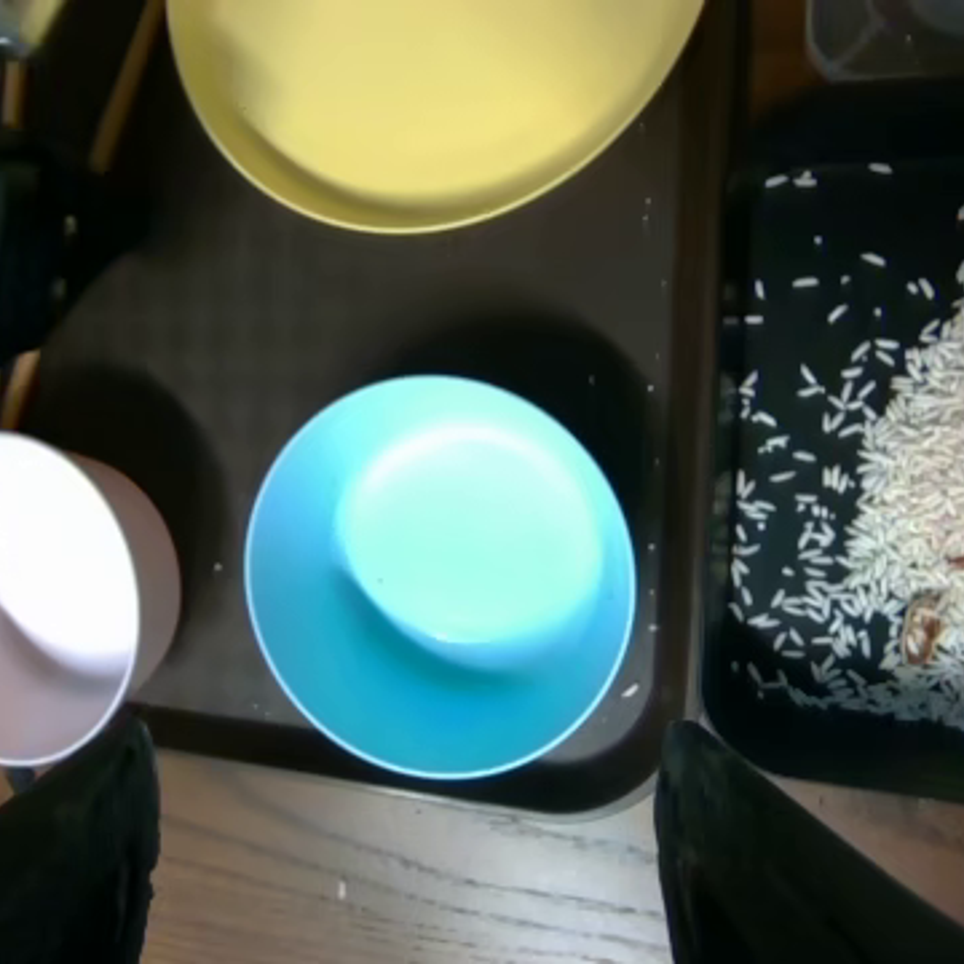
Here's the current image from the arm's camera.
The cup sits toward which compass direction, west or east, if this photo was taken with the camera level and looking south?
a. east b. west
a.

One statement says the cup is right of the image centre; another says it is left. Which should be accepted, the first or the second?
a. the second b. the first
a.

